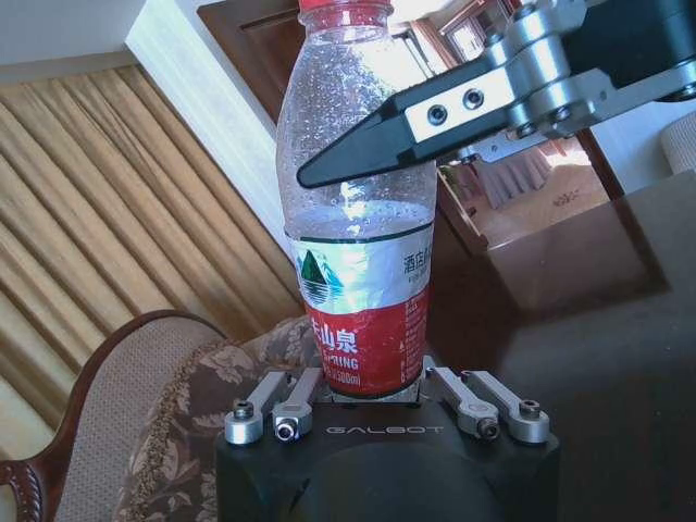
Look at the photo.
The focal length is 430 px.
| nearer the camera, point (102, 25) or point (537, 172) | Point (102, 25) |
| which farther point (244, 138) vs point (112, 486) | Point (244, 138) |
| depth to point (495, 284) | 0.64 metres |
| point (133, 290) z-depth | 2.18 metres |
